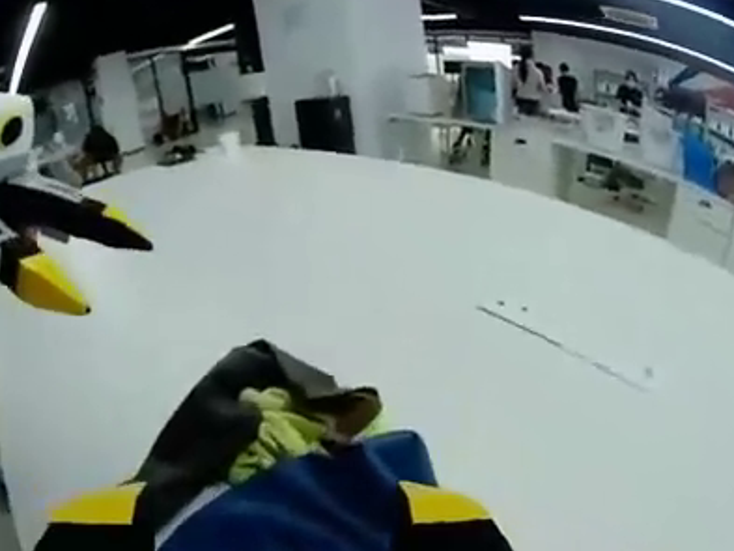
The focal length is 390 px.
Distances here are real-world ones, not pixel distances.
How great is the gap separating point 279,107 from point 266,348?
322.7 cm

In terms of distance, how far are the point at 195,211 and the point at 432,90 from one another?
2.067 metres

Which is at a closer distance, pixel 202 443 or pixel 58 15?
pixel 202 443

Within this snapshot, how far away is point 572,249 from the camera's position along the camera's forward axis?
681 mm

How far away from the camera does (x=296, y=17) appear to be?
262.5 cm

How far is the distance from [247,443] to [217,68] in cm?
610.0

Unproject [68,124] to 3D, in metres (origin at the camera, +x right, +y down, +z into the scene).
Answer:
(-4.108, -2.387, 4.221)

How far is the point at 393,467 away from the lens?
22.6cm

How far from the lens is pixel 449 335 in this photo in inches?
18.09

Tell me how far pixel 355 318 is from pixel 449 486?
0.251 metres

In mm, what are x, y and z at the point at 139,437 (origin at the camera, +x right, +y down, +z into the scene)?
(-212, 155, 307)

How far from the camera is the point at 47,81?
3.759 m

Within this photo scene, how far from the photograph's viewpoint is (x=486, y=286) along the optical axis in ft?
1.830

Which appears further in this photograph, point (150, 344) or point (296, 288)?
point (296, 288)

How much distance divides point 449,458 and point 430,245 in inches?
16.74

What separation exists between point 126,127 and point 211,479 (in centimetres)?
625.6

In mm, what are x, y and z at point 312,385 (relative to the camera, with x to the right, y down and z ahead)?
(-46, 96, 335)

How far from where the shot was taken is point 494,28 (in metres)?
5.267

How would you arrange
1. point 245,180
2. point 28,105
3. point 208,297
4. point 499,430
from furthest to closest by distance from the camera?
1. point 245,180
2. point 208,297
3. point 499,430
4. point 28,105

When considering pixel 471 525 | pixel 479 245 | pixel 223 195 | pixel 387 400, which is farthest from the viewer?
pixel 223 195

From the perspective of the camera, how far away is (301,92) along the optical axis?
9.595 ft

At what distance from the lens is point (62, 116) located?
412.7cm

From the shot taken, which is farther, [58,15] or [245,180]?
[58,15]
